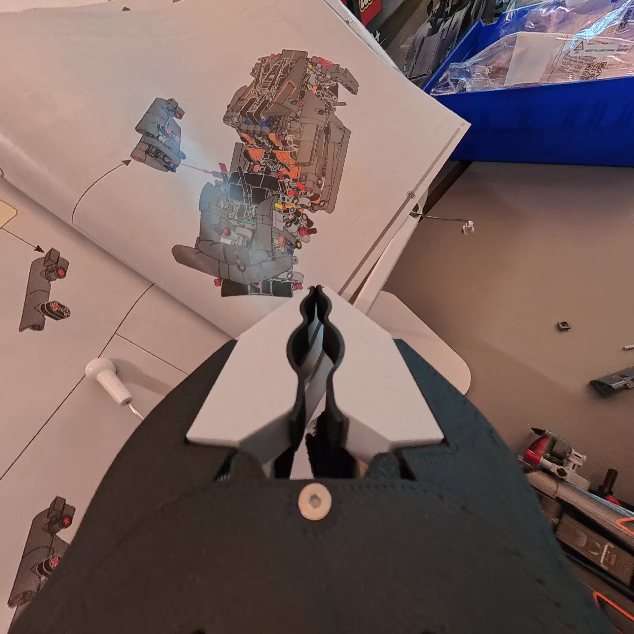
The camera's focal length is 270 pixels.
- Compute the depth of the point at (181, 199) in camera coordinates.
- 13.5 cm.
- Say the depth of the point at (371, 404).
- 7.2 cm.
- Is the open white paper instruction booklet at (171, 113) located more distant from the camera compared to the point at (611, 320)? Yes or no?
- No.
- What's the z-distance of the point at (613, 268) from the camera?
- 27.5 cm.
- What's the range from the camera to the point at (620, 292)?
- 26.3 cm.
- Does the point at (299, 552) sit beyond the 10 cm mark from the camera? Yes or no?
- No.
